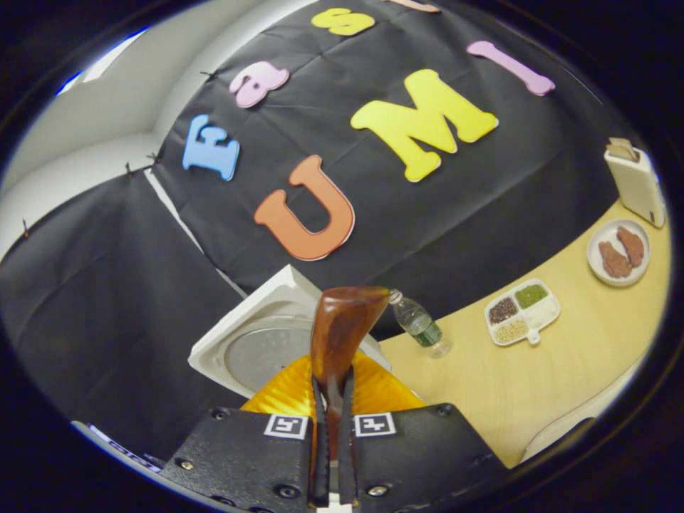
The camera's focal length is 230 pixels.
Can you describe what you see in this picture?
My gripper is holding a glossy brown object near a white appliance, a bottle, a sectioned dish and a bowl of meat-like pieces, with big colourful letters on a black cloth behind them.
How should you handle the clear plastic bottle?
Grip it gently and keep it upright.
Could you estimate how far the point @ [338, 331] is from the camera in inches? Leave out the unit.
3.4
Determine whether the spot at pixel [177, 192] is positioned farther from the camera than the spot at pixel [369, 186]. Return a boolean.
True
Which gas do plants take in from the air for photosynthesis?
Carbon dioxide.
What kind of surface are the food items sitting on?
A light wood-coloured tabletop.
Kindly provide the distance between the spot at pixel [149, 298] and the point @ [338, 331]. Answer in inches. Leave out the unit.
38.4
The spot at pixel [193, 241] is how far from the spot at pixel [354, 271] in inches? Leave out the unit.
27.3
